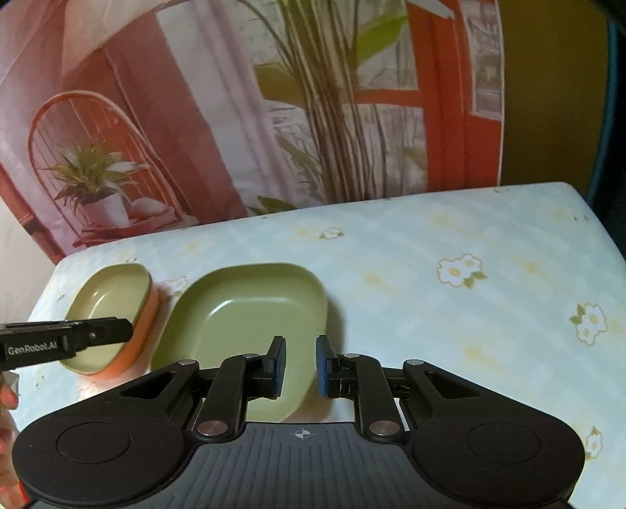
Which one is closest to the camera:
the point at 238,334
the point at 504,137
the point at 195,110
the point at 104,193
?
the point at 238,334

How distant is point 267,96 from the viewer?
1.008ft

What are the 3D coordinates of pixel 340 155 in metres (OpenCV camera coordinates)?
(0.051, -0.153, 0.354)

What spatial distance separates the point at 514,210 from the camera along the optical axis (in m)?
0.260

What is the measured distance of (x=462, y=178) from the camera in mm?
323

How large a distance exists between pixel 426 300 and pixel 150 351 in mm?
262

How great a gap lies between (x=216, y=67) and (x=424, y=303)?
0.345 m

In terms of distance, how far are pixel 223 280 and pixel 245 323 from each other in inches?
1.71

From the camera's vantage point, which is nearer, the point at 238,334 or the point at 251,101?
the point at 238,334

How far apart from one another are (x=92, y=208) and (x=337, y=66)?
0.563m

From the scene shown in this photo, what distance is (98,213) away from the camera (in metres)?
0.523

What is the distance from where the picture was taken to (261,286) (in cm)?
24.3

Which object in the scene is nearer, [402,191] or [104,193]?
[402,191]

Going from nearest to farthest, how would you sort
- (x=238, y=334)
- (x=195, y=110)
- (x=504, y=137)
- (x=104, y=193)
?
(x=238, y=334)
(x=504, y=137)
(x=195, y=110)
(x=104, y=193)

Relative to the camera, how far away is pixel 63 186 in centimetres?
47.1

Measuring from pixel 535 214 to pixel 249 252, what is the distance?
0.332 meters

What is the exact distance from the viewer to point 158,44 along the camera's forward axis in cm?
25.2

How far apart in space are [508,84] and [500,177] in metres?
0.128

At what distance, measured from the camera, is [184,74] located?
290 mm

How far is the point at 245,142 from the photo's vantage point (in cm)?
36.6

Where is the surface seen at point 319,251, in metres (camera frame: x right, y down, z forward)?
(0.019, -0.023, 0.295)

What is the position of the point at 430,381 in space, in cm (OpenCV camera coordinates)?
(3.9, 3.2, 7.8)

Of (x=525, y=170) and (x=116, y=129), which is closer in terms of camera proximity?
(x=525, y=170)
